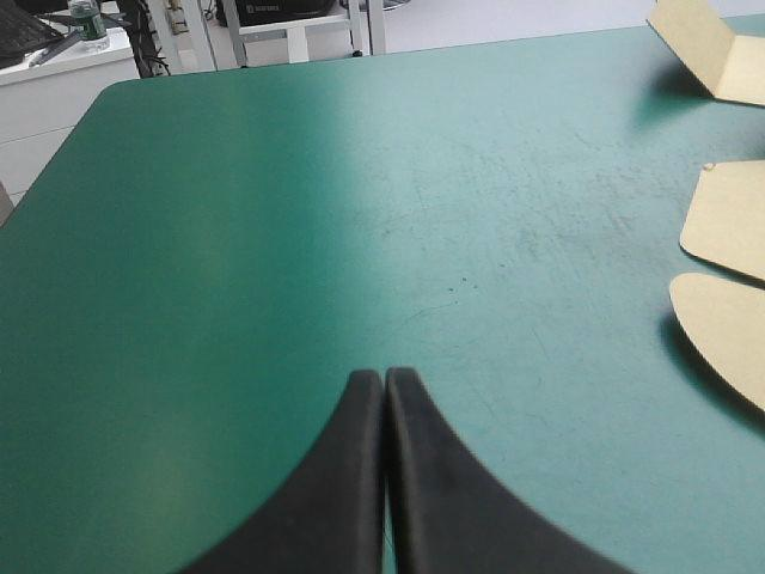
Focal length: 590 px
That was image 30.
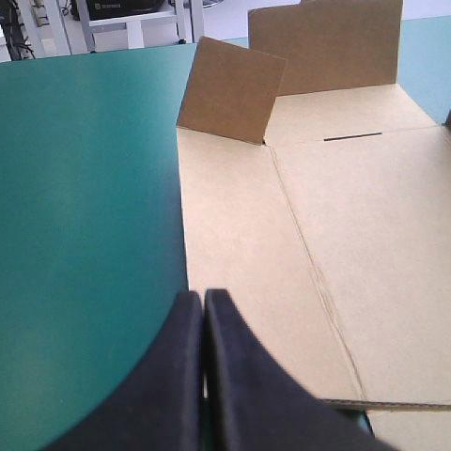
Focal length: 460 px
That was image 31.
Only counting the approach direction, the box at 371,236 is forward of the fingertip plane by 9.3 inches.
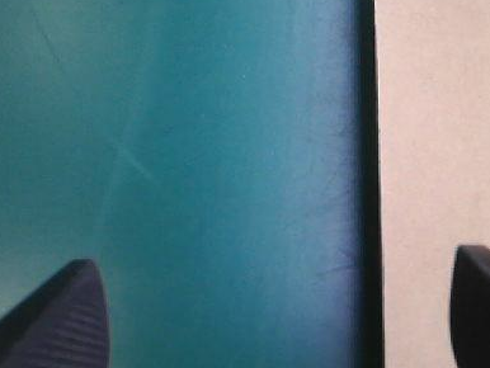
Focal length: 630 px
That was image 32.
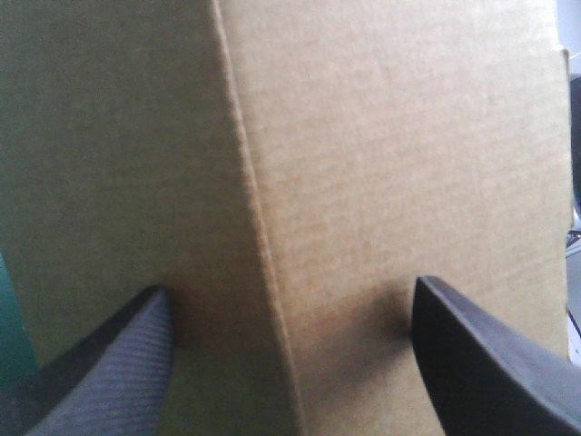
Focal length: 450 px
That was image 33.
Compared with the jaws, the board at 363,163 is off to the right.
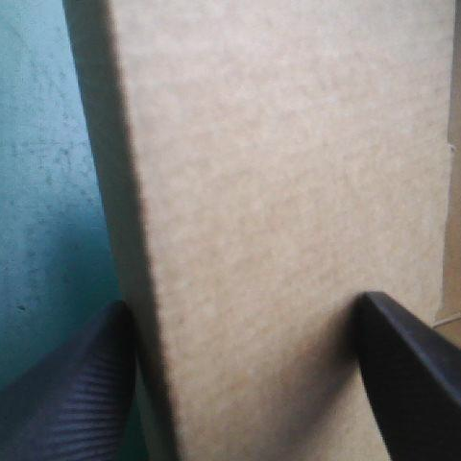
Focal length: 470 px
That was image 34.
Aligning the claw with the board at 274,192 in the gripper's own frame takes 0.2 inches to the right and 1.6 inches up.
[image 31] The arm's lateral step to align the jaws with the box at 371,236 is 5.4 inches to the right.
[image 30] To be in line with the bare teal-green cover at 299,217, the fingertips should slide 2.4 inches to the left.
